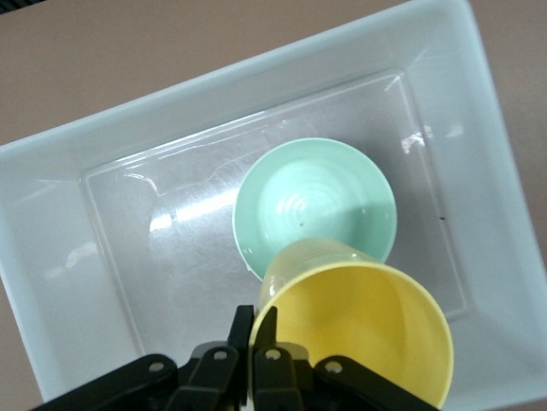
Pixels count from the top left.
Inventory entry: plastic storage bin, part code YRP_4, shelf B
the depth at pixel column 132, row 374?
107 mm.
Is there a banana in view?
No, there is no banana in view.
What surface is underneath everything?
A plain brown surface
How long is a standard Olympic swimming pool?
50 metres
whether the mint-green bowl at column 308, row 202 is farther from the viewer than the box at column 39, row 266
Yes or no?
Yes.
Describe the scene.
A black gripper is holding a yellow cup over a translucent plastic bin. A mint-green bowl sits inside the bin, which rests on a brown surface.
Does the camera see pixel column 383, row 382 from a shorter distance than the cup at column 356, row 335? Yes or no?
Yes.
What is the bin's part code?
The bin's part code is YRP_4.
